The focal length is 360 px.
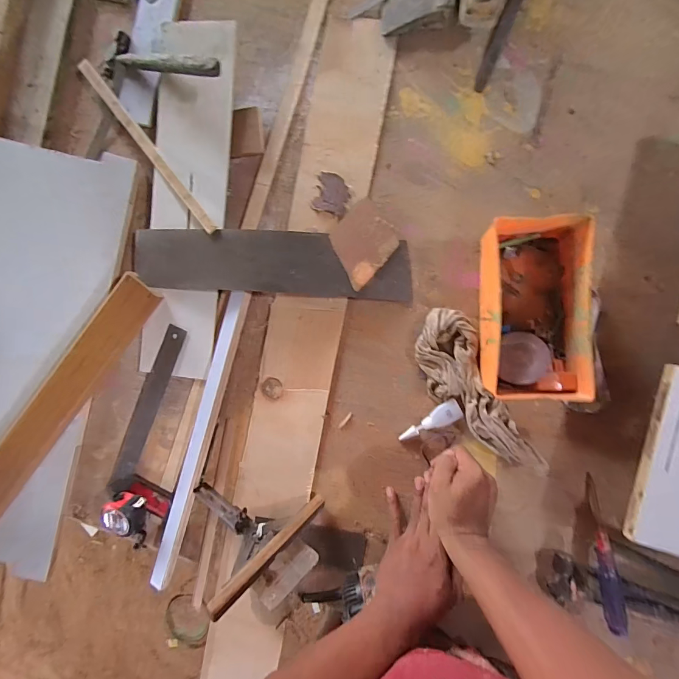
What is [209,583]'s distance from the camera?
589 mm

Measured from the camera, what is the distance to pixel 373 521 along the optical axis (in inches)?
22.12

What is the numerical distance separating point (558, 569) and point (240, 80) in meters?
0.904

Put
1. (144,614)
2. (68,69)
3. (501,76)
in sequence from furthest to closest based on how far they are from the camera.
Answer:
1. (144,614)
2. (68,69)
3. (501,76)

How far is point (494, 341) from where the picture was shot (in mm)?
477

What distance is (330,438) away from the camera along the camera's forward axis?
57.8 centimetres

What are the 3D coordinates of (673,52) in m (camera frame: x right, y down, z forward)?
(0.484, -0.417, 0.517)

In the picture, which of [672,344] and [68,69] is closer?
[672,344]

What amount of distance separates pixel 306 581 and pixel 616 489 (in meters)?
0.486

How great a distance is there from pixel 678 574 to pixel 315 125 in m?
0.859

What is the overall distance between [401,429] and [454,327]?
18.1 centimetres

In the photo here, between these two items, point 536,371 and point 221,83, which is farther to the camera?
point 221,83

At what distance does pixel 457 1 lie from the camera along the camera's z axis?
0.514 metres

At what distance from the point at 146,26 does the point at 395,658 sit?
986 mm

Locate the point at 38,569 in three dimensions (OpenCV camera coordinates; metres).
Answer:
(-0.516, 0.394, 0.615)

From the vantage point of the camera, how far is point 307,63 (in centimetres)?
57.8

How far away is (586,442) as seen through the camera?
528 millimetres

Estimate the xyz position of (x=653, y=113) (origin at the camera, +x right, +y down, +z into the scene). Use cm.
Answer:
(45.6, -32.9, 51.9)

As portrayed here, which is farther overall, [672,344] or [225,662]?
[225,662]

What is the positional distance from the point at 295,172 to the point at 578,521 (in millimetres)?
693

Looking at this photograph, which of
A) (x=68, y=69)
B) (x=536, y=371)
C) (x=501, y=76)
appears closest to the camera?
(x=536, y=371)

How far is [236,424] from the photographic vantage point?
594 millimetres

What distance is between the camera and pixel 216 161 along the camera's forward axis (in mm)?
573
